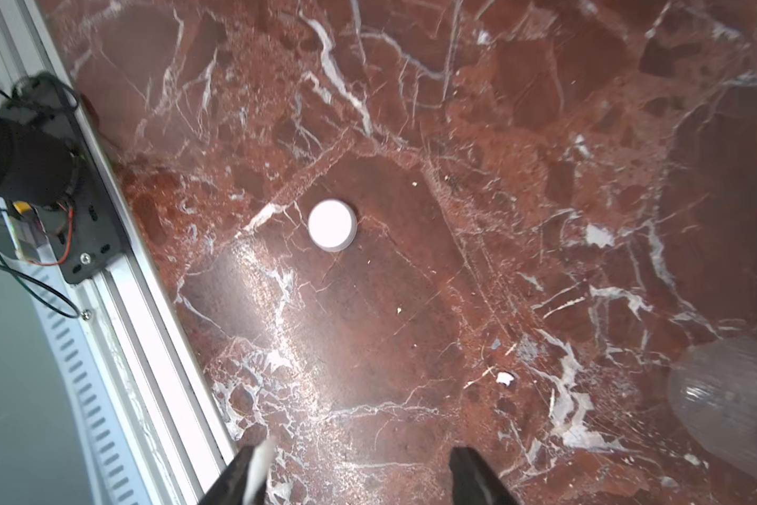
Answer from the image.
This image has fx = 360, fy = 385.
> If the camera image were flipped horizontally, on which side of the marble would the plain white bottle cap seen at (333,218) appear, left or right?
Right.
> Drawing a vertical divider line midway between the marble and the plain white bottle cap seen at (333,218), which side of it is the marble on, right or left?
Right.
